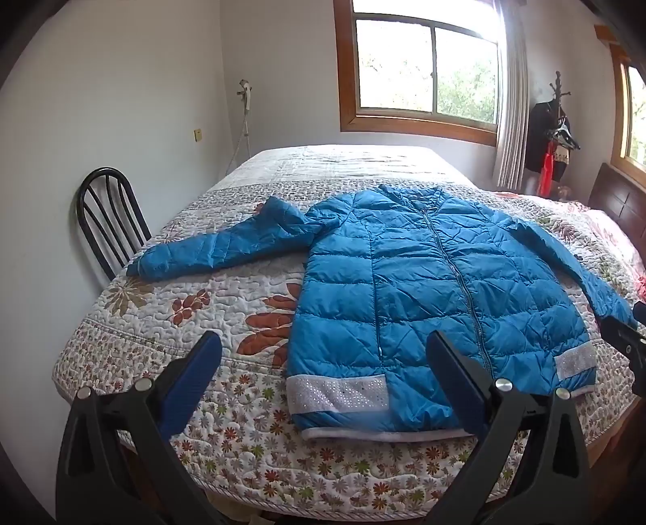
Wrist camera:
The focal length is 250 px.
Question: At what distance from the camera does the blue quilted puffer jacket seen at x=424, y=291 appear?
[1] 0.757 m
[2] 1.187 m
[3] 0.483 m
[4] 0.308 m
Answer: [4] 0.308 m

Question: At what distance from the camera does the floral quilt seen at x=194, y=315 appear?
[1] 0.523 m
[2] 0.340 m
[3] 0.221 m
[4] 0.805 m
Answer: [2] 0.340 m

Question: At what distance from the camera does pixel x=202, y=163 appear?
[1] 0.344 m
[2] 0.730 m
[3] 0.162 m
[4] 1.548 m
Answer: [4] 1.548 m

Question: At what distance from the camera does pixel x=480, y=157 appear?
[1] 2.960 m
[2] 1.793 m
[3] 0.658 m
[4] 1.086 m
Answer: [2] 1.793 m

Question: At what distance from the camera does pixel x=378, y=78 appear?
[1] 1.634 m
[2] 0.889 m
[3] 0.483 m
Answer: [1] 1.634 m

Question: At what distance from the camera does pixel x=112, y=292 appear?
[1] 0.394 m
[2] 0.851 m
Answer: [1] 0.394 m

